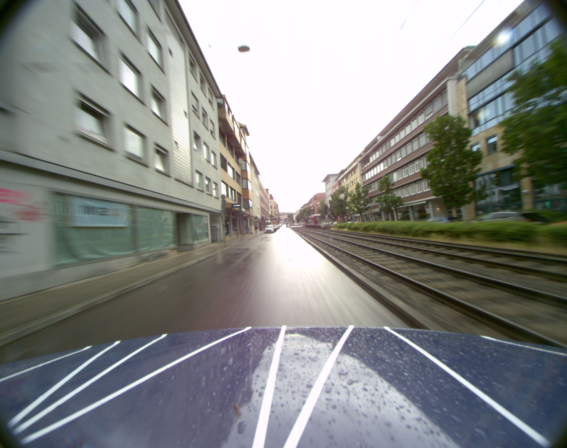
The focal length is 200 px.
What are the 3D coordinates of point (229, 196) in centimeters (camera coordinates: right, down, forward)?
(-648, -345, 2326)

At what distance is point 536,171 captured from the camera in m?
12.0

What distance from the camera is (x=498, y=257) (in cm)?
686

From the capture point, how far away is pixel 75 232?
231 inches

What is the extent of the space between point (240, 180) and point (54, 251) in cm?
2632

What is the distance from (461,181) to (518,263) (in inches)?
628

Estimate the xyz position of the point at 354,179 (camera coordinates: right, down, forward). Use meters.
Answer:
(20.11, -13.51, 57.24)

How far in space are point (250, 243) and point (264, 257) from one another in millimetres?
7893

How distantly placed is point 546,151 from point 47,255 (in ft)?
72.5

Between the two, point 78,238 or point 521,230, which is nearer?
point 78,238

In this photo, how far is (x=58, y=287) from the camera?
17.4 ft

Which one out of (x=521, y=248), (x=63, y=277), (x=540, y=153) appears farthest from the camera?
(x=540, y=153)

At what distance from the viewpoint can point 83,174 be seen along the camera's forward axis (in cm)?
603

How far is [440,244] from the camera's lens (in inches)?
407

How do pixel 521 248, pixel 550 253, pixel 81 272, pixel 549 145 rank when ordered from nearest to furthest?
pixel 81 272 → pixel 550 253 → pixel 521 248 → pixel 549 145

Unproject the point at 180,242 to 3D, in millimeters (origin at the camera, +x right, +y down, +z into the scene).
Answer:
(-6876, 1039, 13191)

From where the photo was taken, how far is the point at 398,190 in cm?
3597

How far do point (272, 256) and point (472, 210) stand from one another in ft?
78.8

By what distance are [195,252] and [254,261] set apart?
536 centimetres

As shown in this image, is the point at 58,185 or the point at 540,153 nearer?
the point at 58,185

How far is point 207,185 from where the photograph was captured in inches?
655

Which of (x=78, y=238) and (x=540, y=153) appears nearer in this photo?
(x=78, y=238)

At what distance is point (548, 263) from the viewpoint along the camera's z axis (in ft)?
18.3
